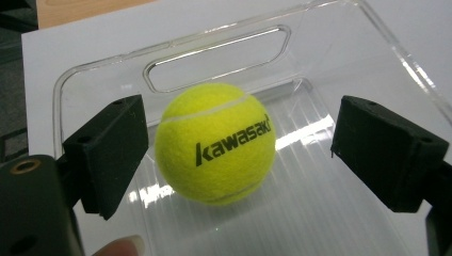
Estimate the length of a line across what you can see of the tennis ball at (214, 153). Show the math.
Real size ≈ 6.0 cm
Edges: (214, 83), (214, 204)
Apparent size = 204 - 83 = 121 px
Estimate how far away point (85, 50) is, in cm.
20.9
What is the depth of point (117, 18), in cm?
22.2
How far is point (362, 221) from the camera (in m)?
0.145
